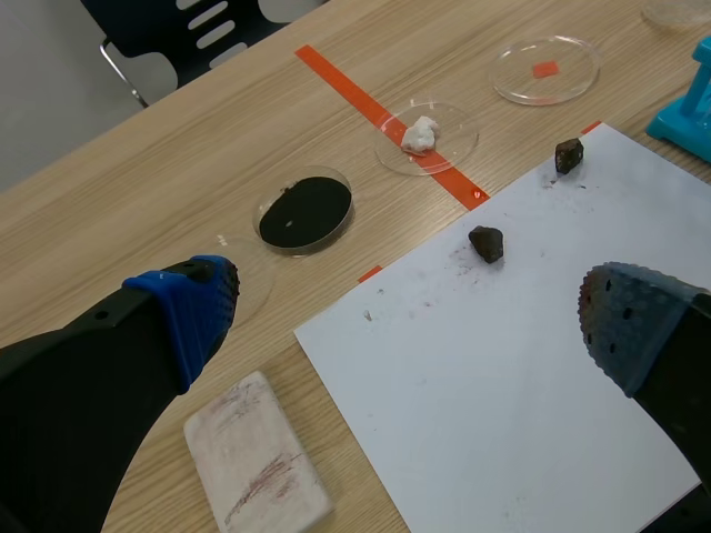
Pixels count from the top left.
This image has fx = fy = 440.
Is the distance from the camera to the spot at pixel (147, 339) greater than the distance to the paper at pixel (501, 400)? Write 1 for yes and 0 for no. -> 0
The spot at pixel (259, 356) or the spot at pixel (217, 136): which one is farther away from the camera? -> The spot at pixel (217, 136)
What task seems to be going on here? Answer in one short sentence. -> Rock or mineral samples seem to be being handled and tested on a table.
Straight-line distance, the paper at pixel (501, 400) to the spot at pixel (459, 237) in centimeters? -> 12.4 cm
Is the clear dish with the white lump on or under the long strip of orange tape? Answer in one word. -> On
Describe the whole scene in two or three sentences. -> A wooden table holds a large white sheet with two dark rocks on it, and several clear round dishes, one with a black substance and one with a white lump. A pale block with reddish streaks lies near the bottom, and strips of orange tape mark the table. Two dark gripper fingers, one with a bright blue tip, reach in from the sides, and a black chair stands in the background.
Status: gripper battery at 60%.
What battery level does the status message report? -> 60%
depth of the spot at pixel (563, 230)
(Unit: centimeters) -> 31.1 cm
